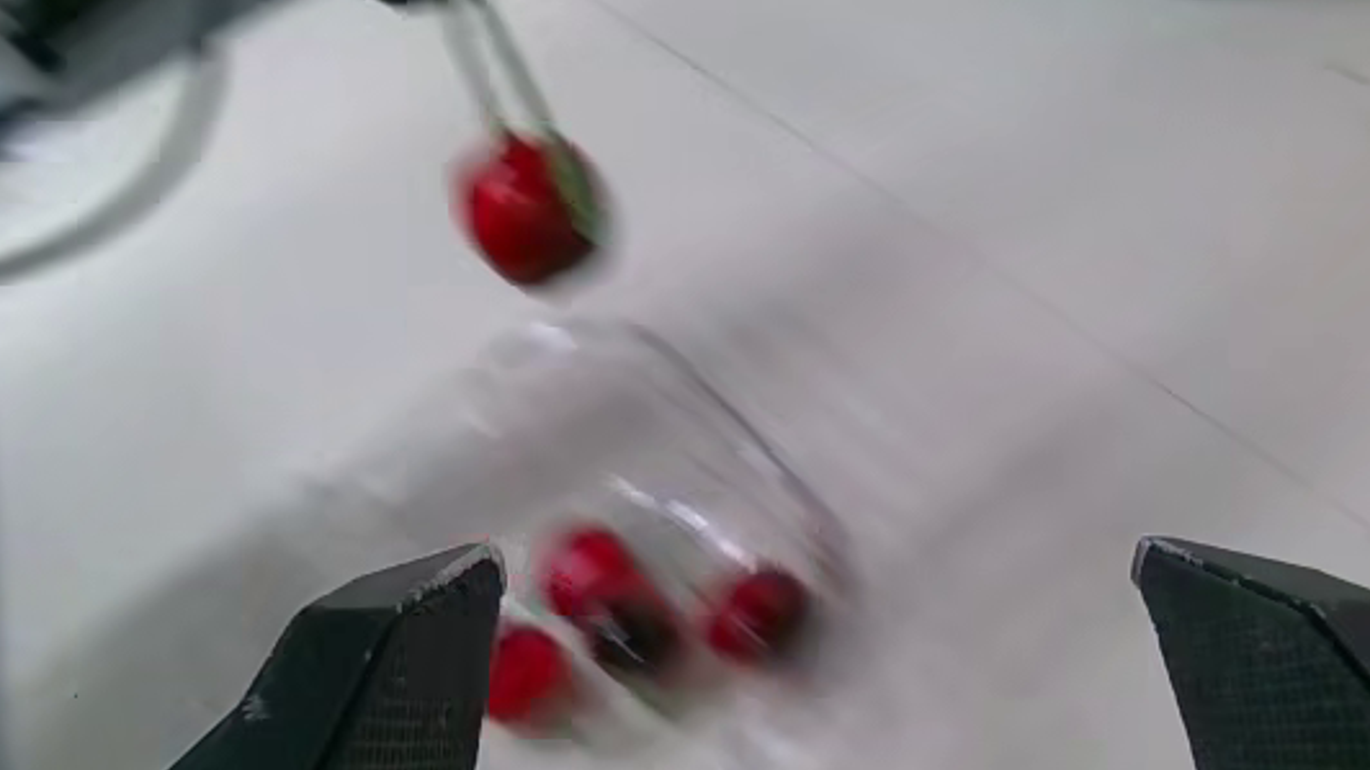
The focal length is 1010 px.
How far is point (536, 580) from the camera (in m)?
0.346
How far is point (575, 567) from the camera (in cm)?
31.3
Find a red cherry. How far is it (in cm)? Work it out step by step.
Position in the image: (763, 609)
Endpoints: (735, 660), (780, 570)
Size in the image = sqrt((780 - 735)^2 + (660 - 570)^2) = 101 px
True size ≈ 2.9 cm
Distance = focal length * true size / size in the image = 1010 * 2.9 / 101 = 29.0 cm
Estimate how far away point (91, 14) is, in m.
0.189
